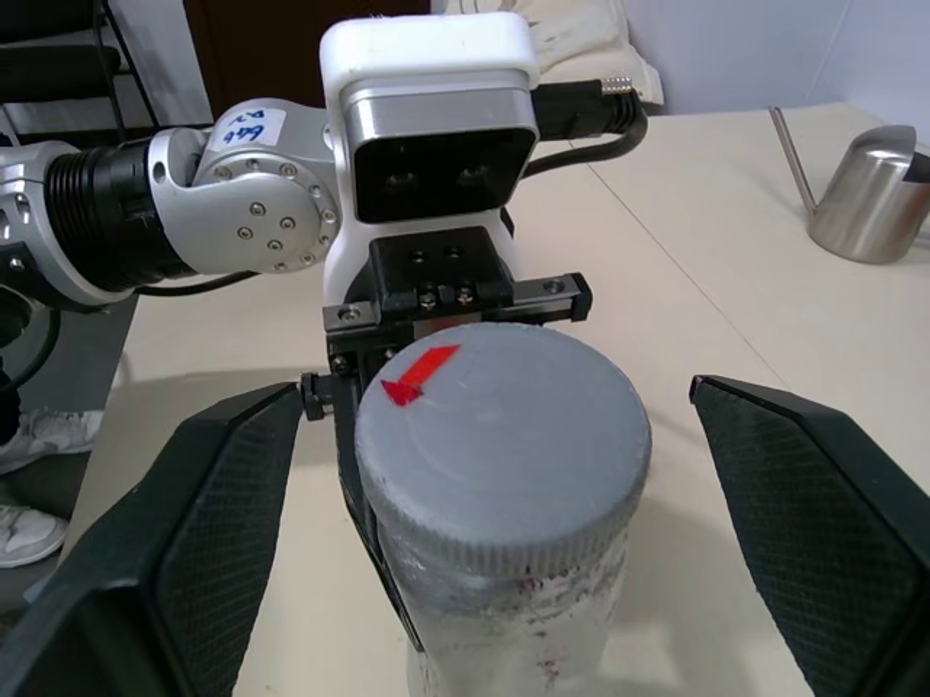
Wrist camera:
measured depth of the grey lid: 3.5 inches
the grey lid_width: 1.8 inches
